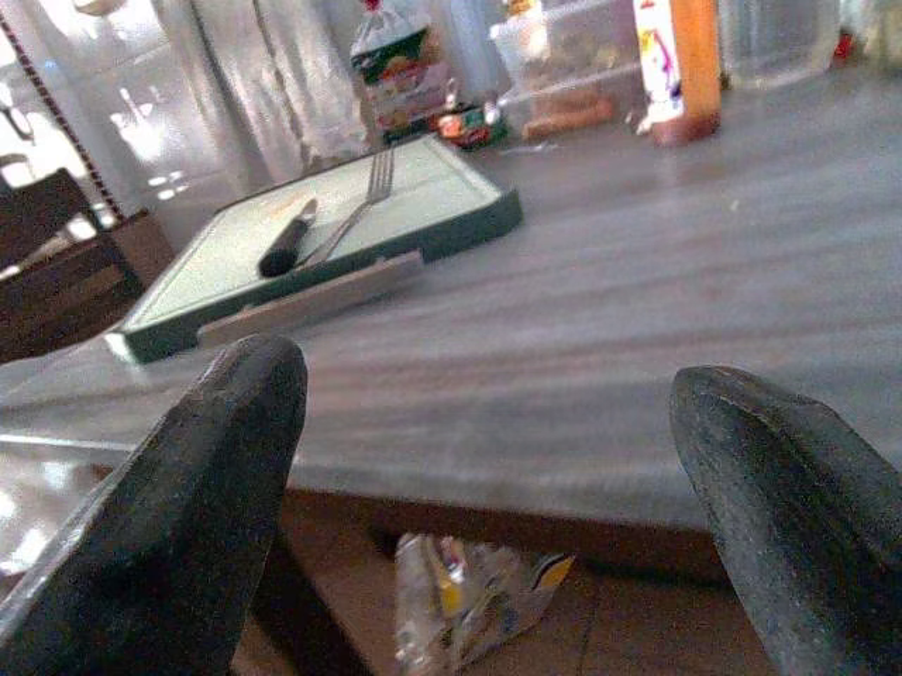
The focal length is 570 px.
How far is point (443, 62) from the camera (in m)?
0.708
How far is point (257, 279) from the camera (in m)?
0.358
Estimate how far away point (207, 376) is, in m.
0.083
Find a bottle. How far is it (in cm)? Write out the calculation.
Location: (678, 28)
Edge pixels: (643, 73), (719, 69)
Apparent size = √((719 − 643)² + (73 − 69)²) = 76 px
Actual size ≈ 5.1 cm
Depth = focal length × actual size ÷ apparent size = 570 × 5.1 ÷ 76 = 38.2 cm
